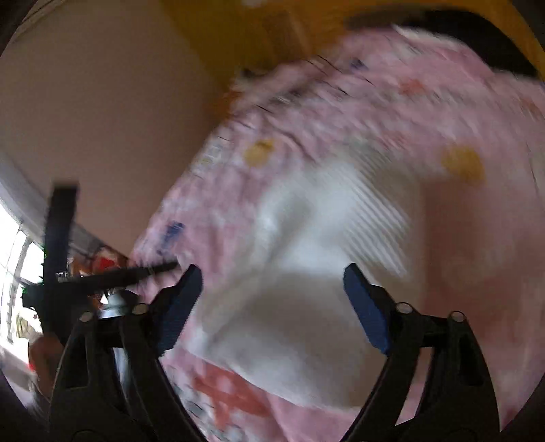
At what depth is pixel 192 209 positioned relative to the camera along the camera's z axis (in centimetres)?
57.5

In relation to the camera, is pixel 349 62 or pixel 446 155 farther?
pixel 349 62

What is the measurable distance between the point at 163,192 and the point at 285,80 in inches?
45.14

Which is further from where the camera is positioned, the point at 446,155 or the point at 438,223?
the point at 446,155

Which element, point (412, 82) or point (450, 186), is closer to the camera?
point (450, 186)

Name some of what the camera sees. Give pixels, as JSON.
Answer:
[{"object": "pink bedsheet", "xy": [460, 255]}]

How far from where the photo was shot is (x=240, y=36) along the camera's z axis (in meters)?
1.082

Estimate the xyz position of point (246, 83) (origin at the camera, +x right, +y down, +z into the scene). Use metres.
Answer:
(-0.169, -0.756, 1.087)

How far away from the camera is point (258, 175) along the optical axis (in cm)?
53.5

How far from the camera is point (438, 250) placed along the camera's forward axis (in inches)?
9.17

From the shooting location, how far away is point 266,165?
54.4cm

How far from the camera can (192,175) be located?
0.710 metres

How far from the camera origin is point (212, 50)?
1255 mm

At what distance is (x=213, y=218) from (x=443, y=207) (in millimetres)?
497

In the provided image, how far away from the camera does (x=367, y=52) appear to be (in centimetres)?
63.3

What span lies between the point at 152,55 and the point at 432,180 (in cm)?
177.3

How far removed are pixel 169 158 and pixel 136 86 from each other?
24.74 inches

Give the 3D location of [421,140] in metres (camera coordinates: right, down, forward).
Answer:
(0.335, -0.156, 0.368)
